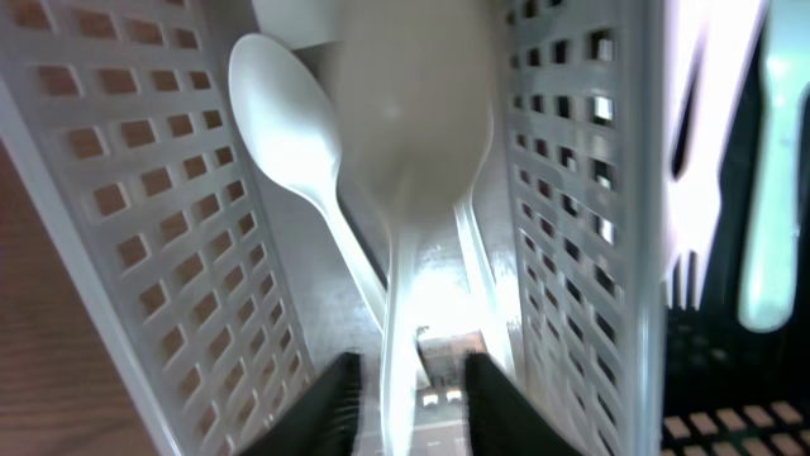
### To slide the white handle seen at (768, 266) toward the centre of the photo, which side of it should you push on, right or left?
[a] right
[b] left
[a] right

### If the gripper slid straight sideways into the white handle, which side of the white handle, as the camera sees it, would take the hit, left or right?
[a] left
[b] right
[a] left

